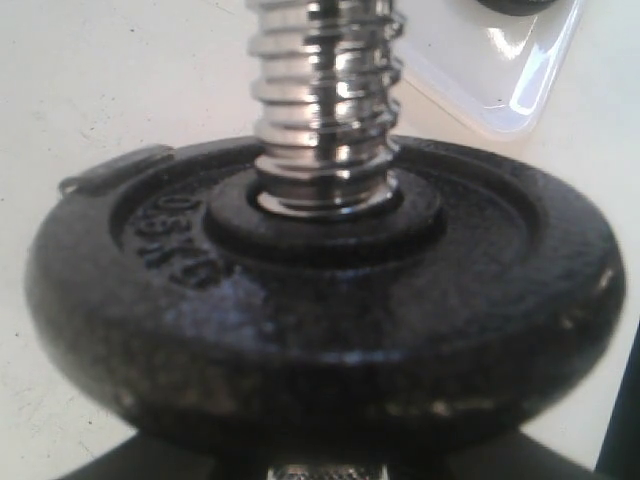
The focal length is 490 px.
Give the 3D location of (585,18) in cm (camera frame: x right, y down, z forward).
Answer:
(15.6, -11.7, 29.1)

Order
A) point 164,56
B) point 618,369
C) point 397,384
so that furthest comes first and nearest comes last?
point 618,369 > point 164,56 > point 397,384

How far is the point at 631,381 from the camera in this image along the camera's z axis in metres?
0.271

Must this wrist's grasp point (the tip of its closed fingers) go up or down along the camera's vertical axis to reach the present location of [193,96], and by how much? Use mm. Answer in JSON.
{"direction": "up", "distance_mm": 81}

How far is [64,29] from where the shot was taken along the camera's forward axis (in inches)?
7.30

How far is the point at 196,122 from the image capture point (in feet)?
0.646

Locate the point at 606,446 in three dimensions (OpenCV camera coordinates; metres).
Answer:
(0.150, 0.119, 0.259)

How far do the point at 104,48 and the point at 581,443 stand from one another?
28.8cm

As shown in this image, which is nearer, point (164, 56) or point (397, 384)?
point (397, 384)

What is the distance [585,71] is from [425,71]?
0.112 meters

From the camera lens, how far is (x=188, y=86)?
199 mm

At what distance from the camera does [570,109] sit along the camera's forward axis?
27.6 cm

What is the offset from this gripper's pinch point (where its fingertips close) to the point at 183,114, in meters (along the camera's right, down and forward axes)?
(-0.055, -0.073, 0.076)

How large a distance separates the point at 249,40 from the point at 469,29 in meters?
0.117

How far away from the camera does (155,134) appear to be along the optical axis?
0.190m

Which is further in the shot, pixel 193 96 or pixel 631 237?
pixel 631 237

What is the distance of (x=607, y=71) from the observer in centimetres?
29.2

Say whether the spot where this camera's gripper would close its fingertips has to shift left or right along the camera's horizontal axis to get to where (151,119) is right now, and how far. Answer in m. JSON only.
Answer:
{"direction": "left", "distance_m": 0.066}

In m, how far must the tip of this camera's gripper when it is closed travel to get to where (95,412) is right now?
0.102

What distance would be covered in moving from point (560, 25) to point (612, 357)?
18.3cm

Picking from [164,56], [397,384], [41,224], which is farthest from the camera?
[164,56]

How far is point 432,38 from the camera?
24.4cm

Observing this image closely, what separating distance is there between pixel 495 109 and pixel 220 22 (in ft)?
0.460

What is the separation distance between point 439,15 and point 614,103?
123 millimetres

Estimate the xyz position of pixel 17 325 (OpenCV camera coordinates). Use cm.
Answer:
(-10.2, 3.7, 17.0)

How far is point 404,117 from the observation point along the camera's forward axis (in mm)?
230

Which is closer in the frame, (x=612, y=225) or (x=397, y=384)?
(x=397, y=384)
